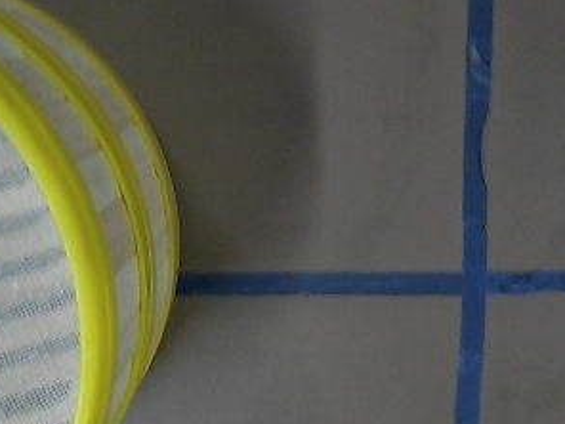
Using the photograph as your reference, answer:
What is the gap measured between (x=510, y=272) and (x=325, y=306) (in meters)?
0.093

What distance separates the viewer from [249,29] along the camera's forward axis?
424mm

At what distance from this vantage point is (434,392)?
45.2 cm

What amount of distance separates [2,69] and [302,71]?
0.185 meters

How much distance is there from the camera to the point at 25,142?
264mm

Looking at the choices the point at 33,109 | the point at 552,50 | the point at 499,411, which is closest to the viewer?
the point at 33,109

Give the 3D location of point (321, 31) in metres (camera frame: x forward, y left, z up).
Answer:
(0.423, -0.019, 0.087)

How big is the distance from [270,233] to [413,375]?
102 millimetres

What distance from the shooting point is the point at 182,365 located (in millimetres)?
453

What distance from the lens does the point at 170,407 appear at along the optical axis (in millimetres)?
459

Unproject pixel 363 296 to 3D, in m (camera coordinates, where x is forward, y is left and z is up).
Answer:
(0.443, -0.040, -0.042)

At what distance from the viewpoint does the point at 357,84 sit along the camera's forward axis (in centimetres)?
42.6

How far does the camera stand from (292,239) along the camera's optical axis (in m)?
0.438

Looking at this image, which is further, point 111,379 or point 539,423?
point 539,423

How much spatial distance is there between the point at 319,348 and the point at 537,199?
130 mm

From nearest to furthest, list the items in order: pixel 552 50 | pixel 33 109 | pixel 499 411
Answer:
pixel 33 109
pixel 552 50
pixel 499 411

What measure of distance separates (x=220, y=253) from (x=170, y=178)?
0.044 metres

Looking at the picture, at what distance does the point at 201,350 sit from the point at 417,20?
19.5 centimetres

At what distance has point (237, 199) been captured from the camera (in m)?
0.436

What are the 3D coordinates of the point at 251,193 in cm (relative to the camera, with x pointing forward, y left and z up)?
(43.5, 1.5, 0.9)

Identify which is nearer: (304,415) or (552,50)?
(552,50)

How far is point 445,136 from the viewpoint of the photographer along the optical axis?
428 millimetres

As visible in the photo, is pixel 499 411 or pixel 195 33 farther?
pixel 499 411
